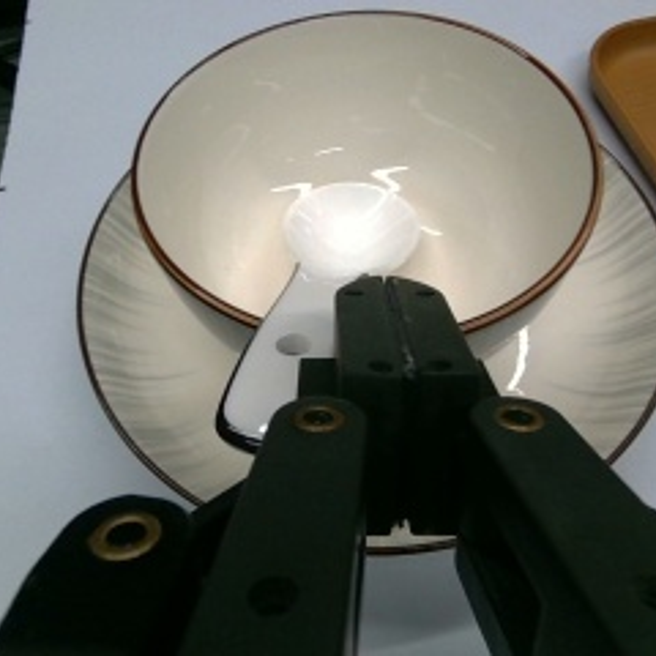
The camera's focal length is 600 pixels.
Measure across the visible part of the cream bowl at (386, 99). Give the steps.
Physical span ≈ 11.3 cm
Edge pixels: (135, 163), (599, 175)
Apparent span = √((599 - 135)² + (175 - 163)²) = 464 px
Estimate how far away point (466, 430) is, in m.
0.08
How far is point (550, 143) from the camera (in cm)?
15.6
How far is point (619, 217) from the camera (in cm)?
19.5
